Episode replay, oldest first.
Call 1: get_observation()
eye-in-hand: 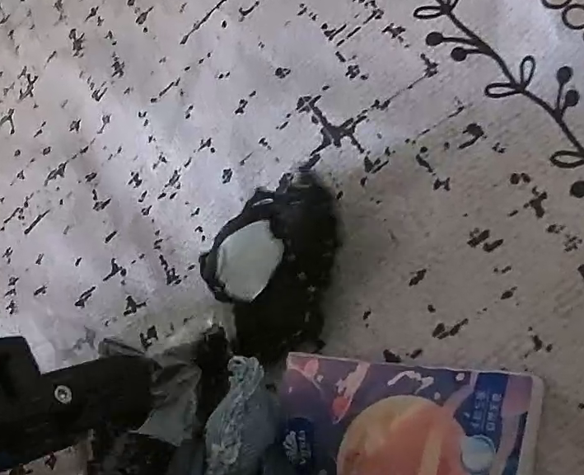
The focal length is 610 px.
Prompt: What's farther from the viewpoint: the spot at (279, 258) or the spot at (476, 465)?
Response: The spot at (279, 258)

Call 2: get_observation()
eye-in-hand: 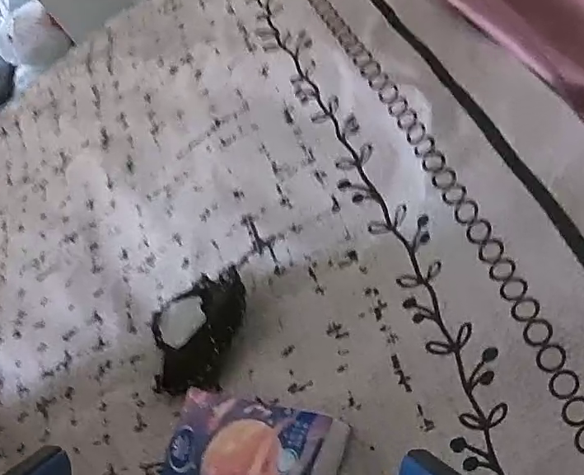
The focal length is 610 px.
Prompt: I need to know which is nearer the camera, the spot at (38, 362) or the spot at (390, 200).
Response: The spot at (390, 200)

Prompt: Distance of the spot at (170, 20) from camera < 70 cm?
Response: Yes

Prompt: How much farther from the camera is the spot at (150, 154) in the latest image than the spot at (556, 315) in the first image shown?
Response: 23.5 cm

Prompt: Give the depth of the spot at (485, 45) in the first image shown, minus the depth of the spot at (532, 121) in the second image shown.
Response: -6.8 cm

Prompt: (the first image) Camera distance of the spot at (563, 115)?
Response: 17.5 cm

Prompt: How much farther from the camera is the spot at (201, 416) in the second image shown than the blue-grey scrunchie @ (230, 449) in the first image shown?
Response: 10.9 cm

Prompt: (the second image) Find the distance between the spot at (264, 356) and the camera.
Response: 26.3 cm

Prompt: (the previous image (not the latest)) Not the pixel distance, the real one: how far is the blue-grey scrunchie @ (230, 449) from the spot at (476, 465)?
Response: 5.7 cm

